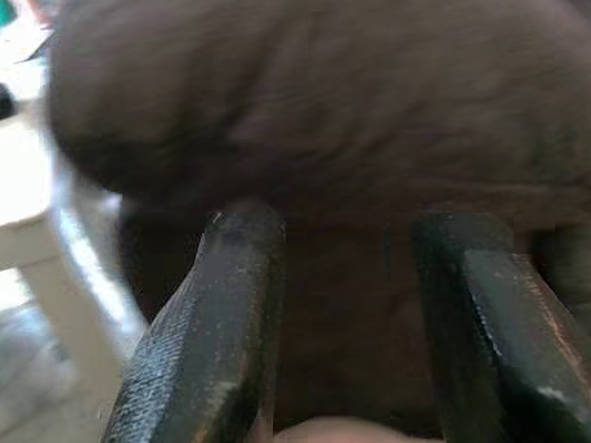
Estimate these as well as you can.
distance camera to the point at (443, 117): 17.4 cm.
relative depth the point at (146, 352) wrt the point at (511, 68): -11.7 cm.
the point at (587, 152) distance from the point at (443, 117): 6.8 cm.
